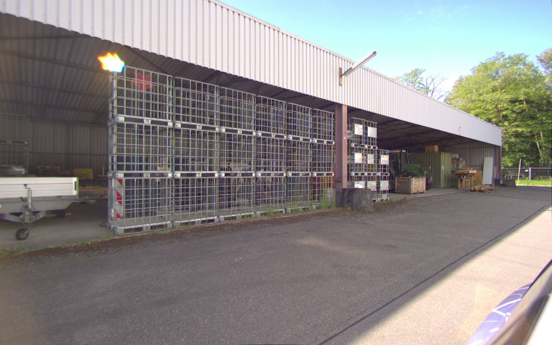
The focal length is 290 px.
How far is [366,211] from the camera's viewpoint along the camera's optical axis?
9.77 meters

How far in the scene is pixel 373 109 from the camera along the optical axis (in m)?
12.4

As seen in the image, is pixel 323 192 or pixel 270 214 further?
pixel 323 192

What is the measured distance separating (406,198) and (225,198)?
10158mm

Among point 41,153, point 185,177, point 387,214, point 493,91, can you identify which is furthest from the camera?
point 493,91

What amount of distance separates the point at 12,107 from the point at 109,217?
515 inches

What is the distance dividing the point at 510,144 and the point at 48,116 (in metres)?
46.8

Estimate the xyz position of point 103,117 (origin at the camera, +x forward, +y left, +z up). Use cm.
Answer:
(1713, 1015, 297)

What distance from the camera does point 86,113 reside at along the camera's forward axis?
1631 cm

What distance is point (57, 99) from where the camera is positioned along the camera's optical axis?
13.8 m

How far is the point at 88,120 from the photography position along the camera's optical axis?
17.3m

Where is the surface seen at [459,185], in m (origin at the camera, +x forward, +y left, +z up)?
(23.96, -15.73, -1.30)

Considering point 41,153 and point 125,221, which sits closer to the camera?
point 125,221

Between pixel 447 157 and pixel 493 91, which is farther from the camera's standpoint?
pixel 493 91

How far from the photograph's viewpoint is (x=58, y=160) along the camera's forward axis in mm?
16764

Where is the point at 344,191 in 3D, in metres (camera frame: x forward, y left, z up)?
(10.62, -2.69, -0.80)

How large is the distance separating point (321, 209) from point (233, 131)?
4.09m

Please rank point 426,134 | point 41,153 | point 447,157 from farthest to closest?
point 426,134 > point 447,157 > point 41,153

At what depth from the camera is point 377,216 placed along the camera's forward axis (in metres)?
8.86

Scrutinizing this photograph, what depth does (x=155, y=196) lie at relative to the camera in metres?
7.87

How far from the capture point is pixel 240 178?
9.56 meters

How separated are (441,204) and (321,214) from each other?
636cm

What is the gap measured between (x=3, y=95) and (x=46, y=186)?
997 cm
